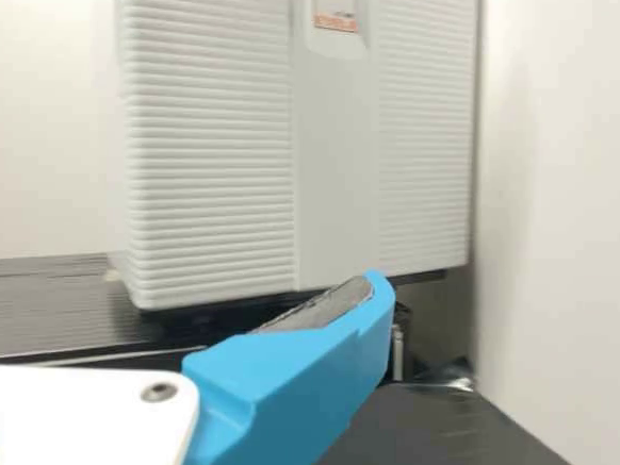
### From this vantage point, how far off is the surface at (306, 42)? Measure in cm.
Approximately 37.6 centimetres

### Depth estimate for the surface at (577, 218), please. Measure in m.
Approximately 0.370 metres

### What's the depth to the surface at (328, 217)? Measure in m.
Approximately 0.403 metres

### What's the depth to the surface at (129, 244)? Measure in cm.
Approximately 36.5 centimetres

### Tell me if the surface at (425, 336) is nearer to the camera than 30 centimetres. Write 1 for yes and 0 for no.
0

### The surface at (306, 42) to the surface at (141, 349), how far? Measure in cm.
Approximately 29.3 centimetres

